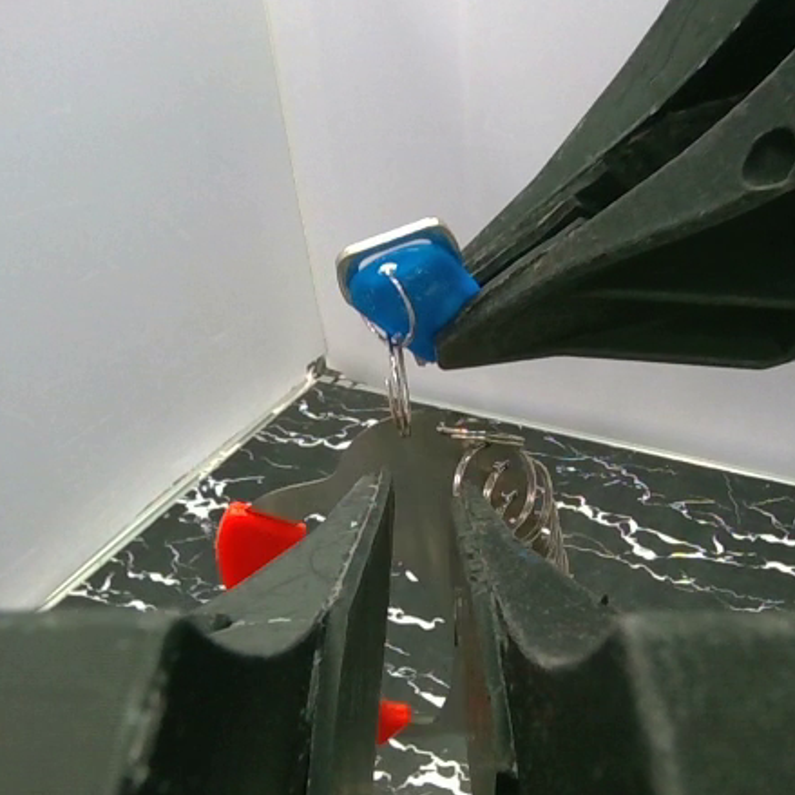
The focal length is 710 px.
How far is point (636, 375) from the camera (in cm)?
75.5
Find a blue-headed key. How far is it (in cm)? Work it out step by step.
Pixel: (406, 281)
Opposite edges: (371, 324), (454, 240)
Size in the image = √((454 - 371)² + (324 - 240)²) = 118 px
Real size ≈ 2.4 cm
Distance = focal length · real size / size in the image = 710 · 2.4 / 118 = 14.4 cm
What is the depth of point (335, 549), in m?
0.102
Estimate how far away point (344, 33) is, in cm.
71.2
